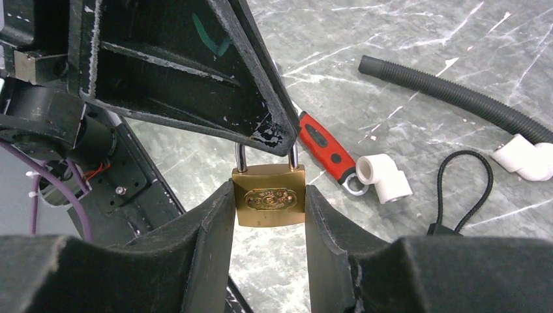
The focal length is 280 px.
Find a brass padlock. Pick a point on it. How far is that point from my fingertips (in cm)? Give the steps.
Where the fingertips would meet: at (270, 190), depth ≈ 14.9 cm
Brass padlock: at (269, 184), depth ≈ 14.1 cm
Forward = object depth - fingertip depth = 14.1 - 14.9 = -0.8 cm
Right of the fingertips ≈ 0.0 cm
Down from the fingertips ≈ -0.4 cm
Straight-line distance = √(forward² + right² + down²) = √((-0.8)² + 0.0² + (-0.4)²) = 0.9 cm
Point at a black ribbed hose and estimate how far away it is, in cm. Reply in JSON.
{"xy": [475, 102], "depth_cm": 35.8}
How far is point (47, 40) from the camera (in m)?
0.10
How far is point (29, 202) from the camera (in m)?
0.40
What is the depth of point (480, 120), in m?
0.37
